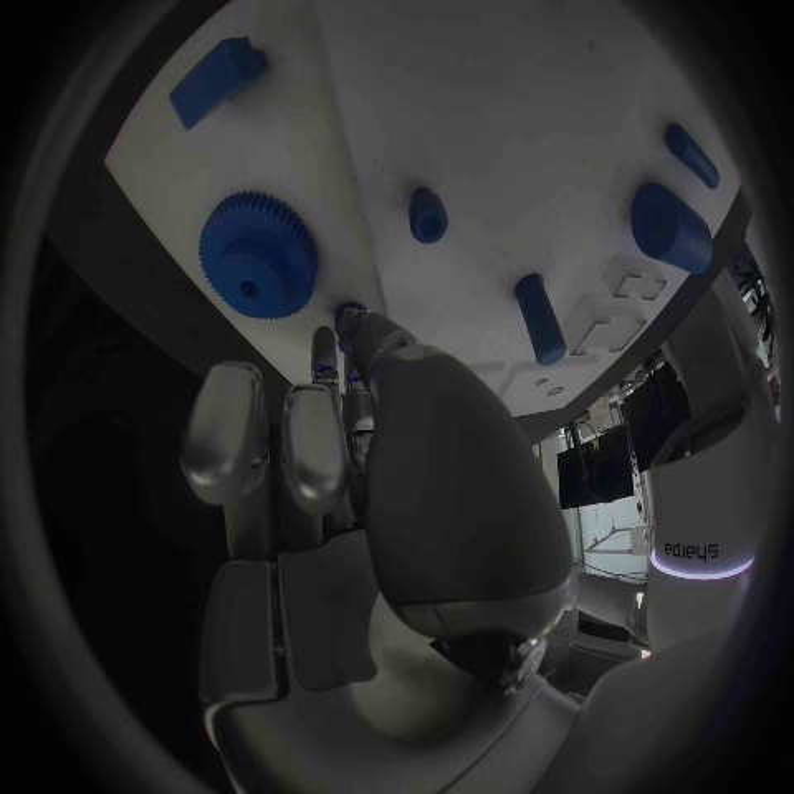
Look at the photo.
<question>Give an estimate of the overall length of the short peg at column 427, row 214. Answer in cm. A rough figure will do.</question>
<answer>roughly 2 centimeters</answer>
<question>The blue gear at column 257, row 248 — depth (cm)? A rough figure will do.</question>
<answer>roughly 8 centimeters</answer>
